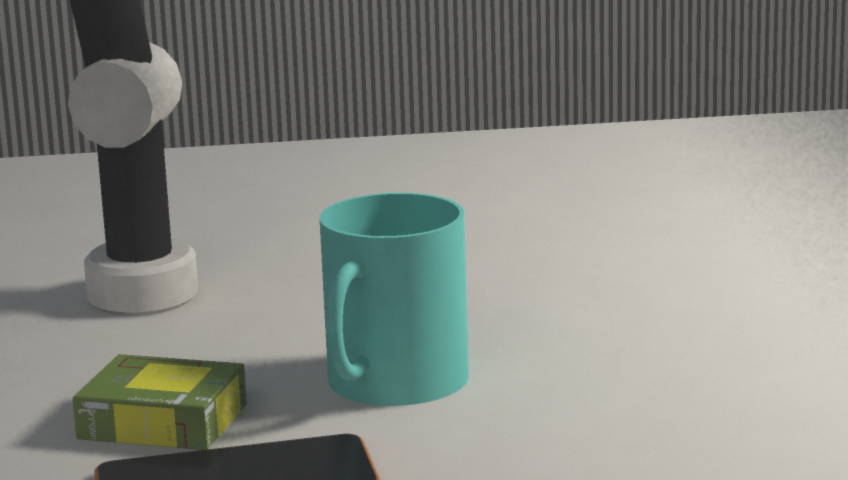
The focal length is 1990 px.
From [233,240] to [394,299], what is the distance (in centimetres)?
36.3

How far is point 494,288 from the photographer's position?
56.19 inches

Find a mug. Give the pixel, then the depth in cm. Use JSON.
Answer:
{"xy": [395, 298], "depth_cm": 121.2}

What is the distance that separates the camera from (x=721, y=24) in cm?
358.1

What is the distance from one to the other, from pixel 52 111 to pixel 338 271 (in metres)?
2.18

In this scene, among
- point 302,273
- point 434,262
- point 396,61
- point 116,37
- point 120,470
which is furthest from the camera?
point 396,61

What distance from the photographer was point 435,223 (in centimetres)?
127.8

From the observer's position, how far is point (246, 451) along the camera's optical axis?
1159 mm

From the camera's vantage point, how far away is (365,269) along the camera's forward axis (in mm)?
1209

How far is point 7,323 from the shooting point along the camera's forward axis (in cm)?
139.3

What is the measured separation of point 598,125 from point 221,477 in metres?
0.79

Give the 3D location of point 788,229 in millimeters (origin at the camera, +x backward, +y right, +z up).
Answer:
(-1529, 280, 8)

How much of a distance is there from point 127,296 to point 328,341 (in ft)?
0.82

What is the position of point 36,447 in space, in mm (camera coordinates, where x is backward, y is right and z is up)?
(-1194, -233, -125)

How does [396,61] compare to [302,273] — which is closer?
[302,273]

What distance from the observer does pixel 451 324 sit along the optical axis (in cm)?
123.5

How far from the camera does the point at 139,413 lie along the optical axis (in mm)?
1185

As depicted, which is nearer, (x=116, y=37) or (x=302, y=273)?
(x=116, y=37)
